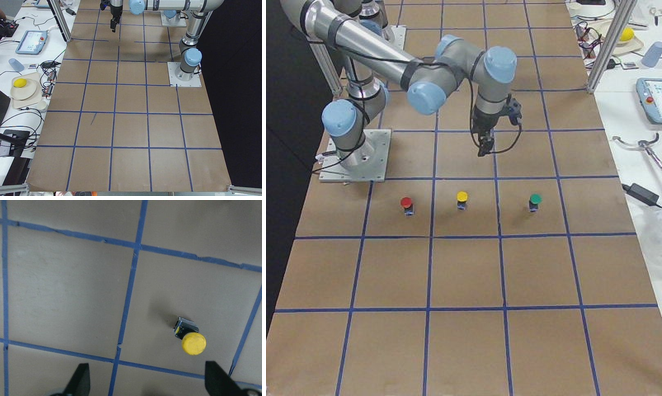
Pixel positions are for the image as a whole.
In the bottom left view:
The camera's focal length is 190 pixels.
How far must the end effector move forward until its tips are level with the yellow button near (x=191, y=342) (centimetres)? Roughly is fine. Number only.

16

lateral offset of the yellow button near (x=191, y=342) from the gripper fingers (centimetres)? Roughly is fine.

right by 9

